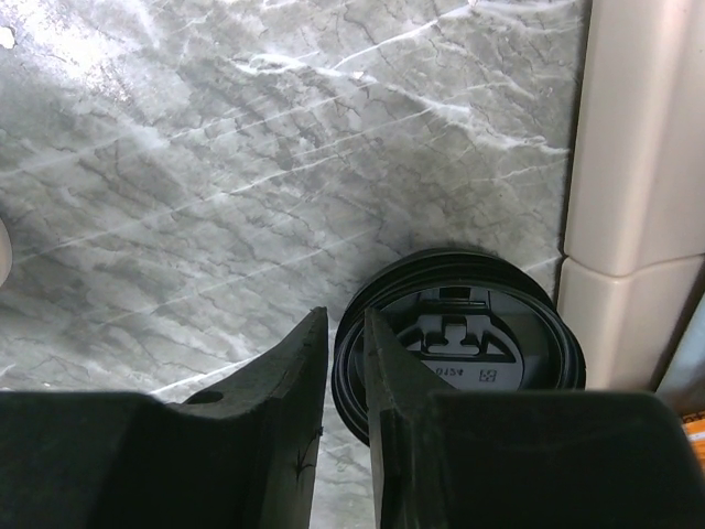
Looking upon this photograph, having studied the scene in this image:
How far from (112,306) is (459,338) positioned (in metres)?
0.137

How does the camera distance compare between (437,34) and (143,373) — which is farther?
(143,373)

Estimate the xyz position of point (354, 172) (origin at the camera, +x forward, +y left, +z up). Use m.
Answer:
(0.159, 0.002, 0.033)

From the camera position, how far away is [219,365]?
193mm

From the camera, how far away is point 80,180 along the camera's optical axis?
0.147 meters

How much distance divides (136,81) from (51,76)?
0.080 ft

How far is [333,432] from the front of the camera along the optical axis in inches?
8.80

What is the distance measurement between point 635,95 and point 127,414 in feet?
0.529

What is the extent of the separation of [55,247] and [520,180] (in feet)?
0.580

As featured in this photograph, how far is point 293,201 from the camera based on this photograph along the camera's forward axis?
0.529ft

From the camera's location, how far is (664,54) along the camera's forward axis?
0.128 meters

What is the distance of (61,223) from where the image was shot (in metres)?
0.153

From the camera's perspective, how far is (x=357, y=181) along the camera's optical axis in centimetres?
16.1

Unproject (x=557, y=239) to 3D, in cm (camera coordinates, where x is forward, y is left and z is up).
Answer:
(18.6, -8.5, 1.0)

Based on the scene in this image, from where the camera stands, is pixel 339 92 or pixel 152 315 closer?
pixel 339 92

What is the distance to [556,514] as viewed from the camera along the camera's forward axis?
29 mm

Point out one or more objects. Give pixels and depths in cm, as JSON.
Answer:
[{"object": "black plastic lid", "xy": [462, 342], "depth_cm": 16.6}]

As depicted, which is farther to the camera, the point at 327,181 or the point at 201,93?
the point at 327,181
